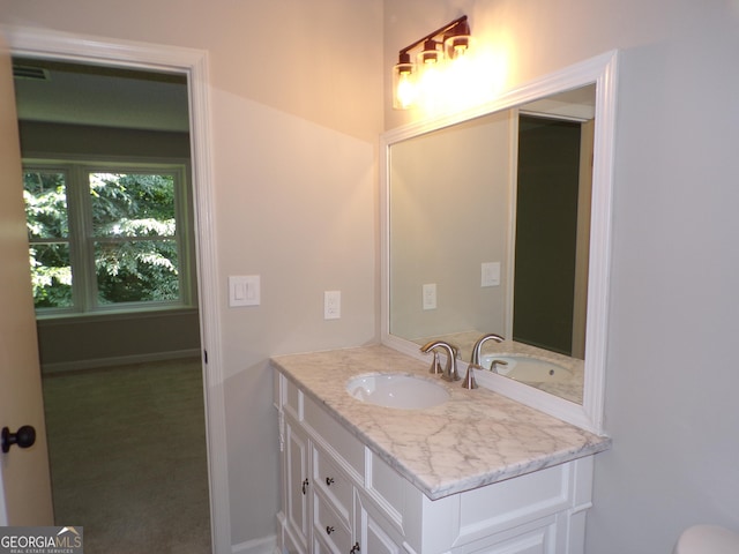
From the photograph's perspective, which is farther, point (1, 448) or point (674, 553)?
point (1, 448)

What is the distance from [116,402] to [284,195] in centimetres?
315

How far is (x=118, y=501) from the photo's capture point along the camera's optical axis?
255 centimetres

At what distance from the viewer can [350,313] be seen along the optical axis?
7.19 feet

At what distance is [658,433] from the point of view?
1117 millimetres

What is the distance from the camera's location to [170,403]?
4.10 meters

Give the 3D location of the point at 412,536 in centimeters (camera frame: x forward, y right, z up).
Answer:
(112, 10, -60)

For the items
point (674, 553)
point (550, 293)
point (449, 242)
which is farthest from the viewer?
point (449, 242)

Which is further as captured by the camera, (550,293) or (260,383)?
(260,383)

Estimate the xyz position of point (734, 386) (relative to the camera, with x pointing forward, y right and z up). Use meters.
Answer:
(0.97, 0.73, -0.22)

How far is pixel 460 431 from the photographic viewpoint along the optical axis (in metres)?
1.29

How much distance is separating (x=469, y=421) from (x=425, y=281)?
0.82 metres

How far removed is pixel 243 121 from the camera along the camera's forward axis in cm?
190

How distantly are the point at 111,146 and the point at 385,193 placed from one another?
165 inches

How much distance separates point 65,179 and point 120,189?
0.52 m

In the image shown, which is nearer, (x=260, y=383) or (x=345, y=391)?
(x=345, y=391)

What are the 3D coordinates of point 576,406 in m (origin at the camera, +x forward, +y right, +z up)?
(1.30, 0.56, -0.35)

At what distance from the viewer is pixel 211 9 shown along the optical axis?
181 cm

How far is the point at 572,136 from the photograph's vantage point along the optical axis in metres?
1.32

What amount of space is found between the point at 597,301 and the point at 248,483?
5.29ft

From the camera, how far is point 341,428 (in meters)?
1.48

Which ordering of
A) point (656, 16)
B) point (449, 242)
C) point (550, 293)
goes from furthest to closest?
point (449, 242) → point (550, 293) → point (656, 16)

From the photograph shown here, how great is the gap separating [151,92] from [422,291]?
10.4 feet
